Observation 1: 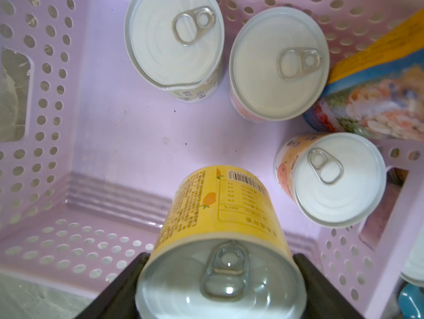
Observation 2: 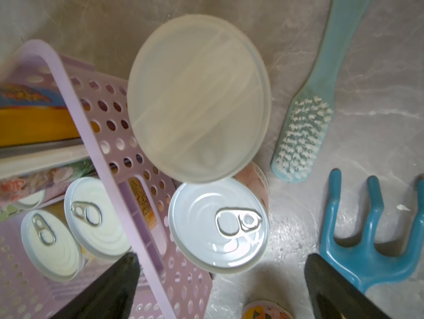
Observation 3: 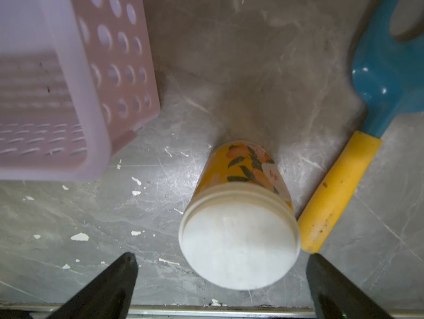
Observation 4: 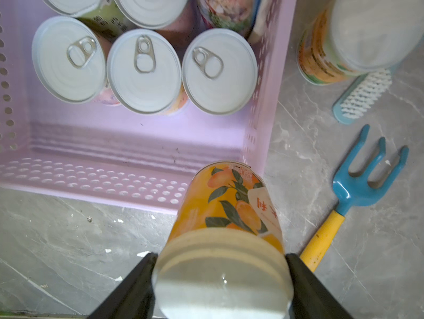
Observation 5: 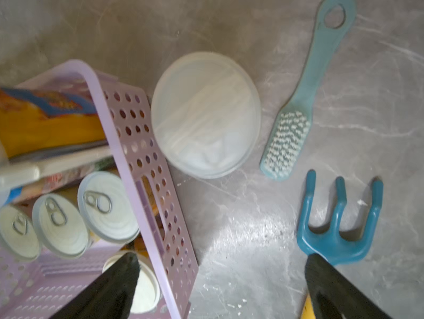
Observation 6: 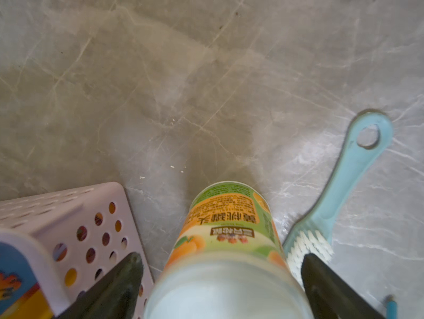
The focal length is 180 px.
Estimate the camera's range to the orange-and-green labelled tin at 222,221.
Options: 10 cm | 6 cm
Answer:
10 cm
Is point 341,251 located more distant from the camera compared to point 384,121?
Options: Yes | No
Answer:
Yes
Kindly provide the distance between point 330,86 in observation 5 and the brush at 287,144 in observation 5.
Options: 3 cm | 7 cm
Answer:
7 cm
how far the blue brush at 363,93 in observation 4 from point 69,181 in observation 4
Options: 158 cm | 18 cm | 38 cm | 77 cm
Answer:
38 cm
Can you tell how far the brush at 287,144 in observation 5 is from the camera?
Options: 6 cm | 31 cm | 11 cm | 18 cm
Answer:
18 cm
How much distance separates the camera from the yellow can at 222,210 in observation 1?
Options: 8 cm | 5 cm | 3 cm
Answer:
8 cm
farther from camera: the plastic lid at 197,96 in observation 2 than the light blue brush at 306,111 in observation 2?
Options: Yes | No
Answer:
No
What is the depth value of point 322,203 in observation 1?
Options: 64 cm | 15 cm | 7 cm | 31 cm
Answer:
15 cm
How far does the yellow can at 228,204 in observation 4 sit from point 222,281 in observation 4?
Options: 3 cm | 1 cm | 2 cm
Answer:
3 cm
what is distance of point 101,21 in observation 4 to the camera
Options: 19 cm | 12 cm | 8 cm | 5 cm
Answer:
19 cm
